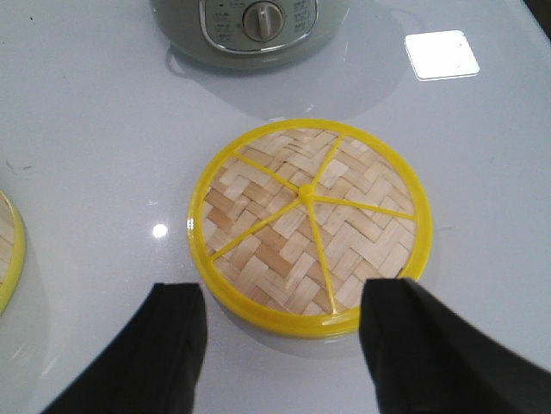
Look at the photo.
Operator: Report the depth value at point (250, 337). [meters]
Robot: 0.351 m
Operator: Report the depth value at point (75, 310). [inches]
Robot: 14.6 in
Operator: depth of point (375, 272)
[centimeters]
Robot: 34.8 cm
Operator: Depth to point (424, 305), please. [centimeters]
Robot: 9.3 cm
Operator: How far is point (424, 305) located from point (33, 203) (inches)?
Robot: 17.1 in
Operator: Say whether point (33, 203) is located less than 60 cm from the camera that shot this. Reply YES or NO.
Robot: YES
